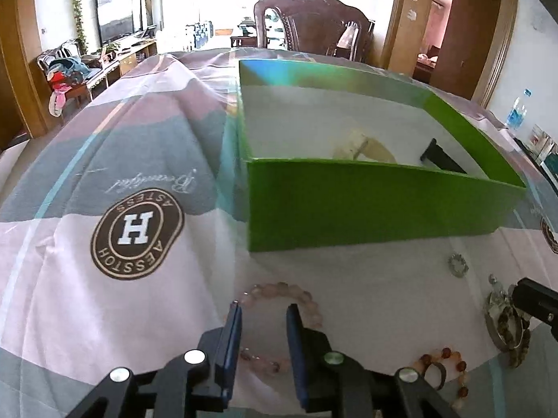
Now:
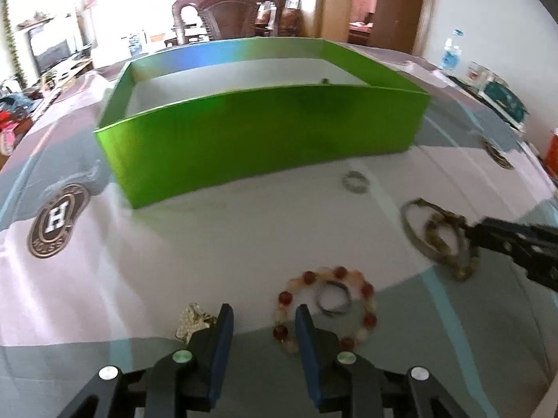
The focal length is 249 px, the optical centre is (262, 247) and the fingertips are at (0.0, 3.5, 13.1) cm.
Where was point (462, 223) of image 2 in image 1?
[524, 316]
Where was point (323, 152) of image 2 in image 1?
[432, 229]
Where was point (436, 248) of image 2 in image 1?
[503, 338]
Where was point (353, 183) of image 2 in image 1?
[456, 266]
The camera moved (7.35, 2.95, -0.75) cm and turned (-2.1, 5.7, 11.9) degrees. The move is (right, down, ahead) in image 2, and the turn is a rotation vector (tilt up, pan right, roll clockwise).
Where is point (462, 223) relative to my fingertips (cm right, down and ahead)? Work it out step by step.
Match in image 1: (524, 316)
Lens distortion: too large to triangulate
Depth ≈ 16.1 cm
Right of the camera ≈ 17.2 cm
Down from the camera ≈ -2.1 cm
From the fingertips = (right, down, depth) - fingertips = (17.2, -2.1, 16.1) - (0.0, 3.5, 13.1) = (17.2, -5.6, 3.0) cm
Between the fingers? no
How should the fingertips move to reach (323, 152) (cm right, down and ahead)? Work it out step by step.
Match in image 1: (432, 229)
Lens distortion: too large to triangulate
Depth ≈ 19.0 cm
Right of the camera ≈ 5.0 cm
Down from the camera ≈ -7.9 cm
From the fingertips = (right, down, depth) - fingertips = (5.0, -7.9, 19.0) - (0.0, 3.5, 13.1) = (5.0, -11.4, 5.9) cm
Between the fingers? no
